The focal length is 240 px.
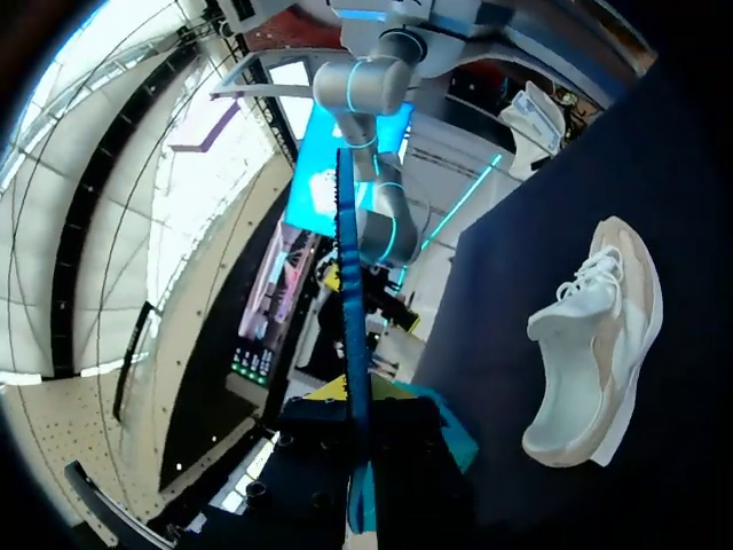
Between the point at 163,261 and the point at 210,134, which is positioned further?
the point at 163,261

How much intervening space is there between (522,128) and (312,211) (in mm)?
1549

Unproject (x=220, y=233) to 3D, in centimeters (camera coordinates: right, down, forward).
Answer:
(-342.8, -113.6, 499.5)

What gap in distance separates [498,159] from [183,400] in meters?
8.135

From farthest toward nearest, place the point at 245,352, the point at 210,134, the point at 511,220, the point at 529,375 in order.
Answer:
the point at 245,352, the point at 210,134, the point at 511,220, the point at 529,375

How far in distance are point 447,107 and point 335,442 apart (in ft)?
7.037

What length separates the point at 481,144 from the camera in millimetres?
1625

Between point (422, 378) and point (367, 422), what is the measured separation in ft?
2.934

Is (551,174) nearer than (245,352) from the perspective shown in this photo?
Yes

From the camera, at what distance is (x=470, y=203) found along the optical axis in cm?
374.1

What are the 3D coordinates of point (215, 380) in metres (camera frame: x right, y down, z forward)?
(-4.008, 2.713, 5.271)

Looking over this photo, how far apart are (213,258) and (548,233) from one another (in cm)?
605.3

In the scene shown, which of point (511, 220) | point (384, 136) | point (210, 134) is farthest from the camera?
point (210, 134)

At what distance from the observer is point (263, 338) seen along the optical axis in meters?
5.993

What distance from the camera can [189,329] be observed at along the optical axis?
4.615 meters

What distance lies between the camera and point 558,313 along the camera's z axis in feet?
0.435

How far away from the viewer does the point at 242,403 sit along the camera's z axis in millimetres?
5774

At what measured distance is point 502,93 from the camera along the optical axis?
4.253 ft

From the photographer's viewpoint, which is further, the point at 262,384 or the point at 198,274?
the point at 262,384

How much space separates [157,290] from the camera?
4037mm

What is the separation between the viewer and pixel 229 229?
5105mm

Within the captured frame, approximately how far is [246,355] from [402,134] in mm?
6474

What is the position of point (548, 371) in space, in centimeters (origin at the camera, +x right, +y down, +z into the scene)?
(19.0, 9.4, 18.4)
